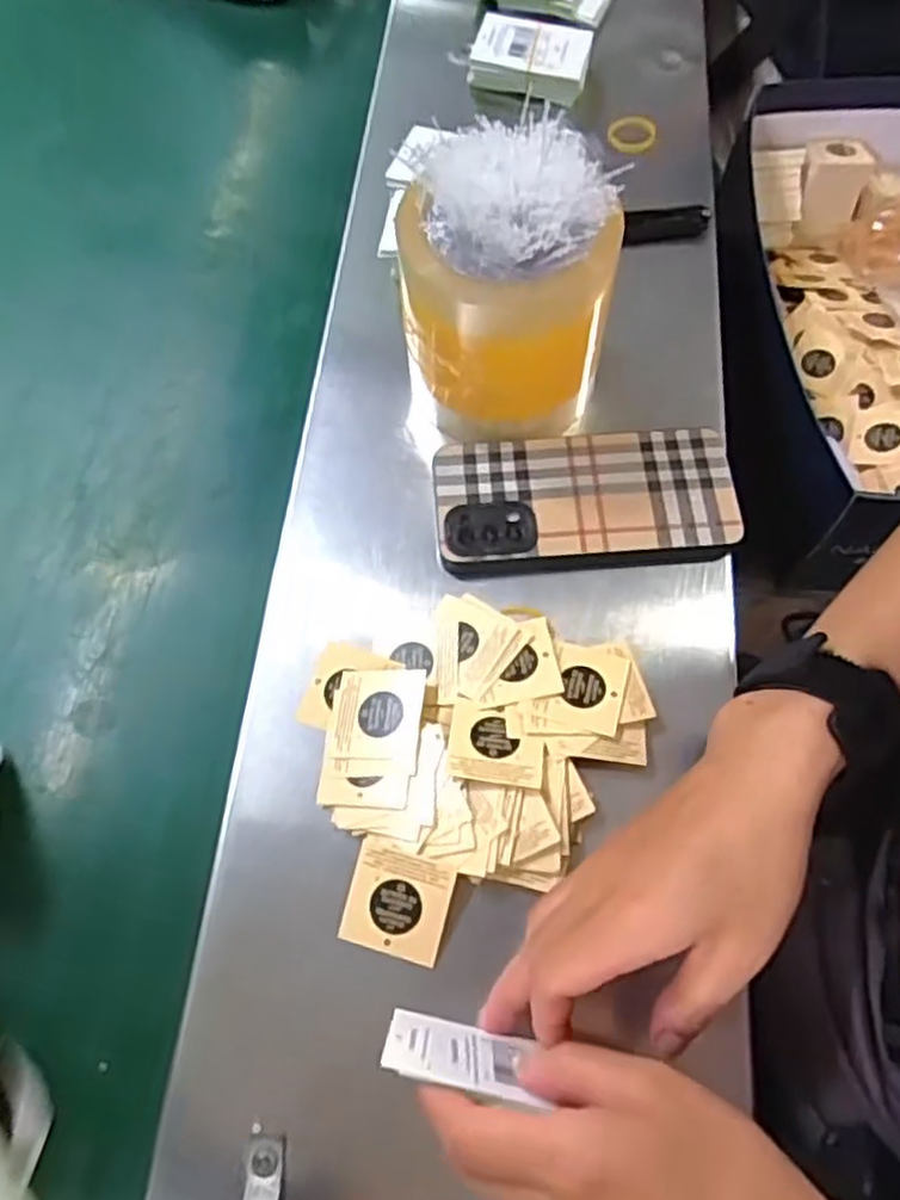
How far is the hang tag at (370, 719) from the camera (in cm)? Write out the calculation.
Edges: (385, 669), (372, 761)
Physical size ≈ 4.4 cm
Size in pixels = √((385 - 372)² + (761 - 669)²) = 93 px
Focal length ≈ 820 px
Depth = focal length × physical size / size in pixels = 820 × 4.4 / 93 = 38.8 cm
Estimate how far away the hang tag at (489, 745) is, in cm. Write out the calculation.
Edges: (448, 738), (543, 752)
Physical size ≈ 4.5 cm
Size in pixels = √((543 - 448)² + (752 - 738)²) = 96 px
Depth = focal length × physical size / size in pixels = 820 × 4.5 / 96 = 38.4 cm
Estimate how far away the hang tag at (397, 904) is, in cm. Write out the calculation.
Edges: (412, 855), (383, 954)
Physical size ≈ 4.6 cm
Size in pixels = √((412 - 383)² + (954 - 855)²) = 103 px
Depth = focal length × physical size / size in pixels = 820 × 4.6 / 103 = 36.6 cm
